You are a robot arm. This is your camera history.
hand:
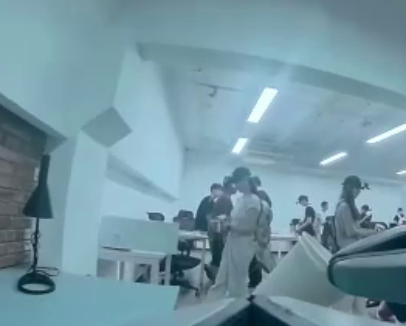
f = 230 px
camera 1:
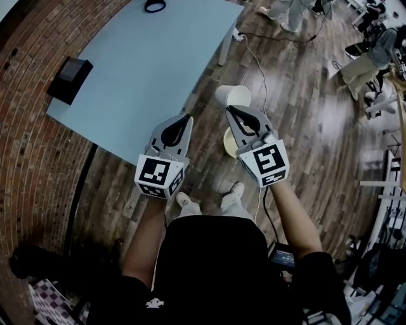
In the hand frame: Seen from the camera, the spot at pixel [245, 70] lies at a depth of 1.7m.
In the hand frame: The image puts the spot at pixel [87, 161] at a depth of 1.4m.
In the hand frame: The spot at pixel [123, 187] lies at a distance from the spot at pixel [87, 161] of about 1.3m.
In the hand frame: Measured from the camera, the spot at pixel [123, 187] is 2.6m away.
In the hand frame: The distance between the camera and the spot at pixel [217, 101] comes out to 4.0m.
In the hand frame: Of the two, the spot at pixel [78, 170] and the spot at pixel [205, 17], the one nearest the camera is the spot at pixel [78, 170].
